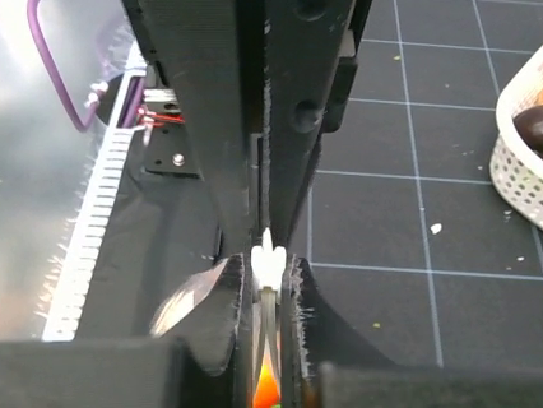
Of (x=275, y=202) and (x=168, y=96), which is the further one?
(x=168, y=96)

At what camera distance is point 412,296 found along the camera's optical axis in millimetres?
428

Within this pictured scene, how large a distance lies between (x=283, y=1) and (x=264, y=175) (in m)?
0.05

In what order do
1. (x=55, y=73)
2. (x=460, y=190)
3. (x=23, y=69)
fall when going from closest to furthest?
(x=460, y=190) → (x=55, y=73) → (x=23, y=69)

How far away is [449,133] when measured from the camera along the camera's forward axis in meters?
0.53

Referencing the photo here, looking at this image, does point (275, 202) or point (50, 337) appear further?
point (50, 337)

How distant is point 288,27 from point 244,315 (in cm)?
7.0

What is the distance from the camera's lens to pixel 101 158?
1.626 feet

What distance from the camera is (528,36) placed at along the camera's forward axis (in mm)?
627

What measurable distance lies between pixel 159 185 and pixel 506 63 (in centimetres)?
43.6

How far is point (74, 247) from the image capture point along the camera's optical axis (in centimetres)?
44.0

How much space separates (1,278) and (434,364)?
0.37 m

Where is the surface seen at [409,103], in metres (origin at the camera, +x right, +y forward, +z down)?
(0.154, 0.555, -0.111)

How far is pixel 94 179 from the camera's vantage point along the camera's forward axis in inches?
18.97

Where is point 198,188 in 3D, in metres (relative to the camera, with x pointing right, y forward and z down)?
(-0.070, 0.480, -0.015)

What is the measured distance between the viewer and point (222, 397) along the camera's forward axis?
0.07m

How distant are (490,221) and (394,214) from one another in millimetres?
92

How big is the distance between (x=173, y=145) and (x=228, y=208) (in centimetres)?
35.8

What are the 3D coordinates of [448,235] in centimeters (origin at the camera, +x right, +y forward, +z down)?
(16.5, 46.3, 2.9)

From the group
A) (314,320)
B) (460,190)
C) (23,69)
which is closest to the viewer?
(314,320)

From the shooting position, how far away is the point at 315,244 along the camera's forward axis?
45.4 centimetres

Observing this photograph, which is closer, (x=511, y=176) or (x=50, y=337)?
(x=50, y=337)

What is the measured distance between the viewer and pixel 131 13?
0.451ft
